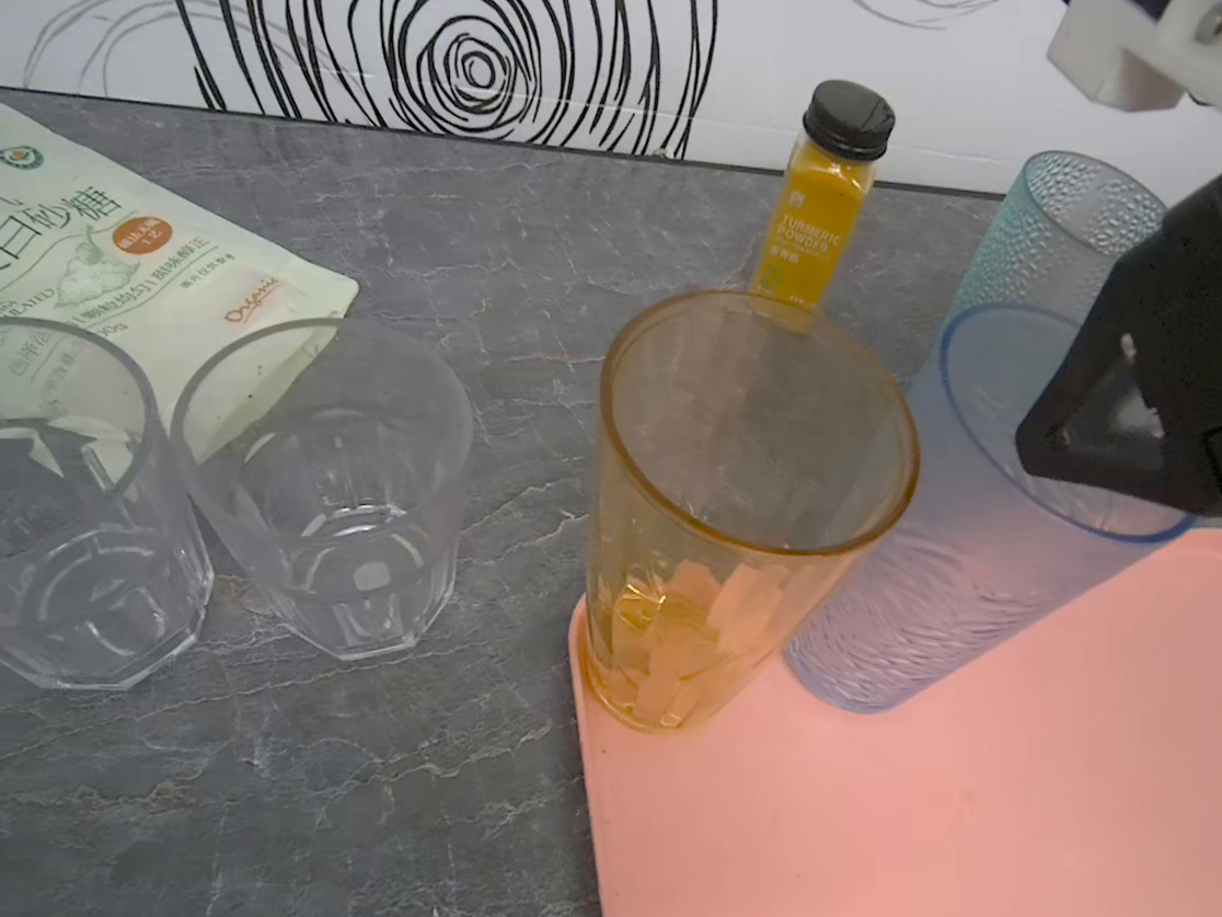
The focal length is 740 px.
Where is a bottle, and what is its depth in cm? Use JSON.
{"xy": [845, 135], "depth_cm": 34.9}
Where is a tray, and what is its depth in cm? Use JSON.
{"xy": [1152, 797], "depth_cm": 31.5}
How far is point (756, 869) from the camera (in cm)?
26.7
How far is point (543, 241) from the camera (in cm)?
42.4
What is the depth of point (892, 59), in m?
0.51
